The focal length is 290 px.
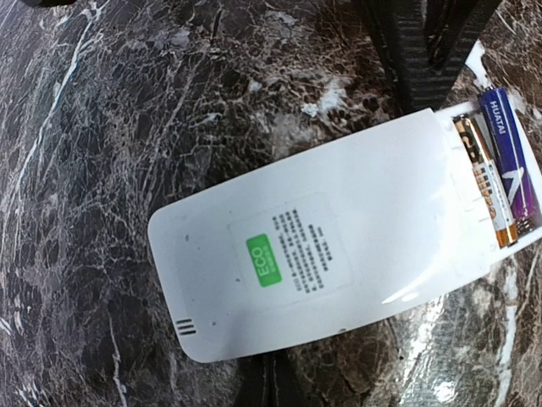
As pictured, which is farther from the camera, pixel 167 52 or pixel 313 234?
pixel 167 52

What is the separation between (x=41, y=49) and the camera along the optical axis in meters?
0.160

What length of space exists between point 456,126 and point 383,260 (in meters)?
0.048

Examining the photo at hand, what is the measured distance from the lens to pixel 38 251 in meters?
0.132

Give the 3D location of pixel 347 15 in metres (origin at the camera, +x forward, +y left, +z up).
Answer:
(0.103, -0.036, 0.081)

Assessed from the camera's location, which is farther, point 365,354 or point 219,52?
point 219,52

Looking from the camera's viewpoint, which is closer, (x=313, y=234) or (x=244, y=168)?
(x=313, y=234)

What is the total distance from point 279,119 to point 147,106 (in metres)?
0.063

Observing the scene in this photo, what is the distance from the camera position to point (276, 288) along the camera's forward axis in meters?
0.081

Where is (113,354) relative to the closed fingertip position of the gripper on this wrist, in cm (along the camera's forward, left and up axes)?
(2.0, 7.3, -1.7)

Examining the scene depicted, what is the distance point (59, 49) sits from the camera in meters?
0.151

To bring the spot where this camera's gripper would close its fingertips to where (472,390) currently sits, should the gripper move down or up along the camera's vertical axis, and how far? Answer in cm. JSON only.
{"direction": "down", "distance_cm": 1.7}

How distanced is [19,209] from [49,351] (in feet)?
0.296

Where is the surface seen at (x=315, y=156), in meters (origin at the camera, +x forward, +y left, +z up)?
(0.084, -0.015, 0.014)

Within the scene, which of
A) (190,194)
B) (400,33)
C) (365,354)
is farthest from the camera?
(190,194)

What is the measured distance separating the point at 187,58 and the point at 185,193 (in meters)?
0.063

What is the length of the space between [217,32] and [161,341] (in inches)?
5.44

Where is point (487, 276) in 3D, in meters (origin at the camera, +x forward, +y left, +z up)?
(0.080, -0.080, -0.026)

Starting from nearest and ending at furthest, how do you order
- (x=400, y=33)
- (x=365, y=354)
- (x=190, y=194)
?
(x=400, y=33)
(x=365, y=354)
(x=190, y=194)

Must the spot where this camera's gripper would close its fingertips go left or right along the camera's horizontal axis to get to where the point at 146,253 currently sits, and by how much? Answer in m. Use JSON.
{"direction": "left", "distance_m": 0.051}

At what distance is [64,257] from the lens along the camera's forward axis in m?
0.125

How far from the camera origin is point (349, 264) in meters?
0.077

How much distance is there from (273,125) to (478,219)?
0.256 feet

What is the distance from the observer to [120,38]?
134 millimetres

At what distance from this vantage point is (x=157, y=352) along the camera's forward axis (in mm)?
107

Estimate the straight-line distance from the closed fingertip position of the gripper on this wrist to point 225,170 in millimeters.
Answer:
71

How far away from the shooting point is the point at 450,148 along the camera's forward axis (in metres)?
0.075
